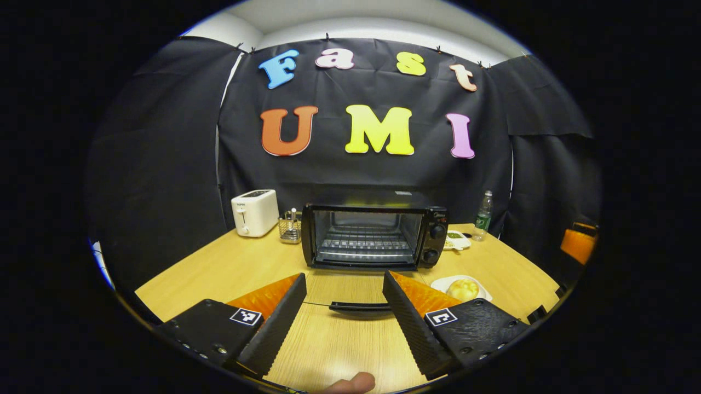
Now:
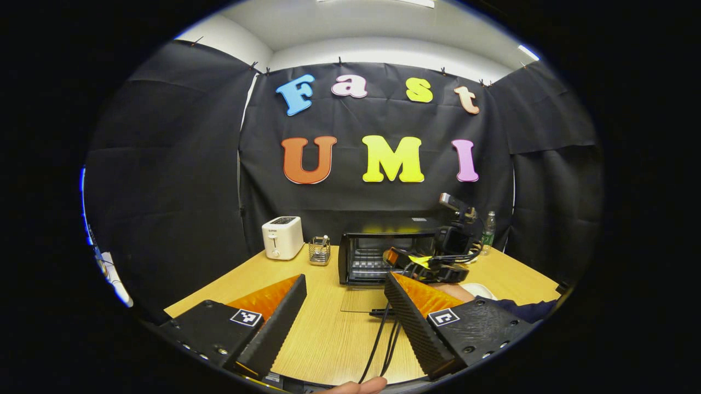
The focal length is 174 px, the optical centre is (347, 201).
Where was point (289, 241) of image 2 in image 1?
[259, 216]
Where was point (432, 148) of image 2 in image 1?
[424, 120]
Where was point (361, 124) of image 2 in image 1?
[346, 94]
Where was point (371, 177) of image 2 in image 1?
[355, 147]
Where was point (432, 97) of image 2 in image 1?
[425, 71]
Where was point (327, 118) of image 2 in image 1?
[310, 89]
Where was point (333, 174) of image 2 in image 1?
[312, 145]
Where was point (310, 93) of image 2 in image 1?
[293, 66]
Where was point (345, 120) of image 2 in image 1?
[328, 90]
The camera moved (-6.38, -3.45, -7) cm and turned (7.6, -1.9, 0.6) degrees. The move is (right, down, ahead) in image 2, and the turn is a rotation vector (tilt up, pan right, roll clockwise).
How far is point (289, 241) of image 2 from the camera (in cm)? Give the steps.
Match in image 1: (259, 216)
Lens distortion: too large to triangulate
Depth ≈ 59.7 cm
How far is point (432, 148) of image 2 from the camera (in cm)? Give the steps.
Match in image 1: (424, 120)
Lens distortion: too large to triangulate
Depth ≈ 84.5 cm
